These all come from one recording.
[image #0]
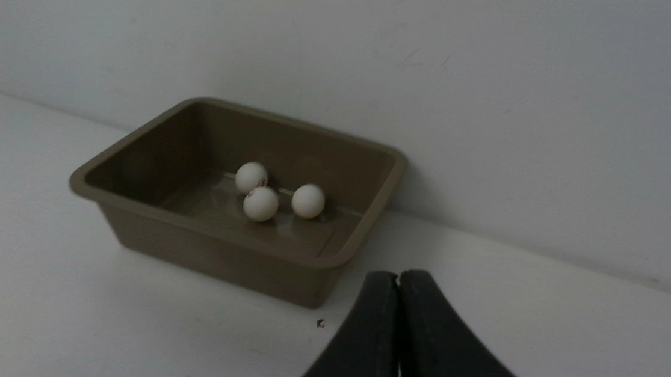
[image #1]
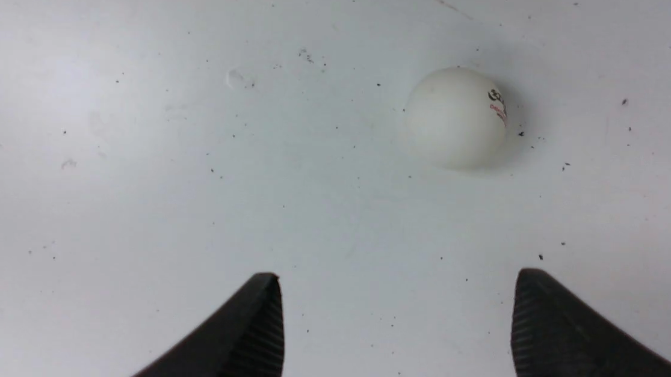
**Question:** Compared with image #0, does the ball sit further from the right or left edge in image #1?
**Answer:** left

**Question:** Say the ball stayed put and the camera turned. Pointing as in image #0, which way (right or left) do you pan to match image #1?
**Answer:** left

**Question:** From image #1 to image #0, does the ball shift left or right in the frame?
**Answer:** left

